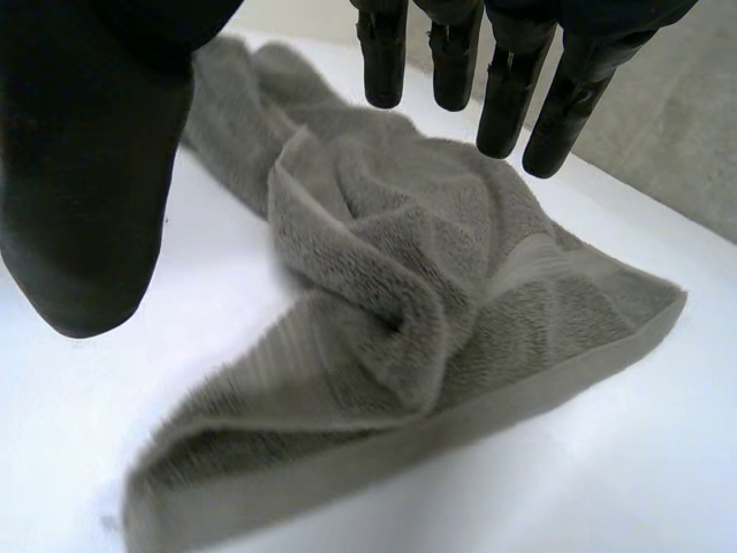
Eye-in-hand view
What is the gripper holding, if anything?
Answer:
Nothing
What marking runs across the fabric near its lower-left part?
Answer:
A band of ribbed stripes
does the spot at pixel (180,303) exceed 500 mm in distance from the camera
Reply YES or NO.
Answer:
NO
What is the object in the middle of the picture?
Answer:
A crumpled grey towel
